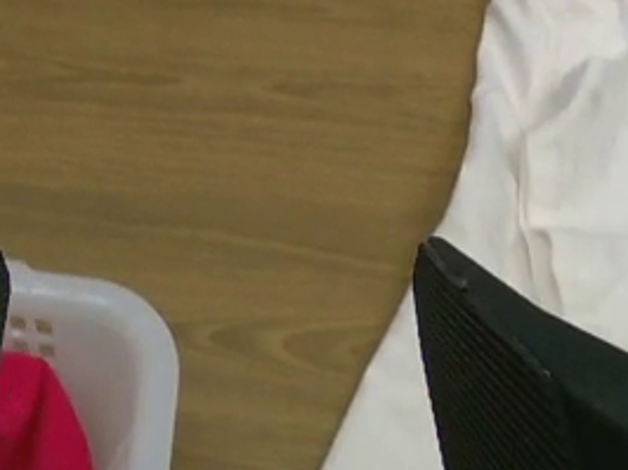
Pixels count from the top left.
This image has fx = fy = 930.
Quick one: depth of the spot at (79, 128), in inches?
20.4 inches
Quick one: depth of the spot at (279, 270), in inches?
18.9 inches
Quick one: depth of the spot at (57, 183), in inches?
19.5 inches
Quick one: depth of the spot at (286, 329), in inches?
18.2 inches
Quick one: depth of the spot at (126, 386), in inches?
13.3 inches
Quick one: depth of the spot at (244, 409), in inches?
17.3 inches
